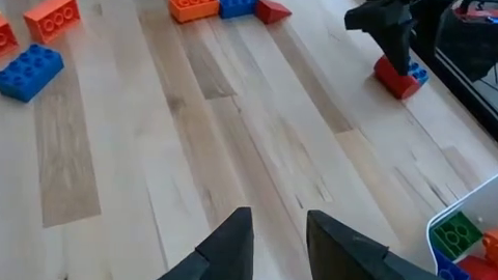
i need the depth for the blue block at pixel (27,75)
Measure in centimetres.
Approximately 34.4 centimetres.
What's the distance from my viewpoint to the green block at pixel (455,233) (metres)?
Its depth is about 0.320 metres.
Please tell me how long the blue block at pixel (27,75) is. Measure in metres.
0.068 metres.
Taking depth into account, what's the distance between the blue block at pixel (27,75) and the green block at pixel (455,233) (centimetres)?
Somewhere around 45.5 centimetres.
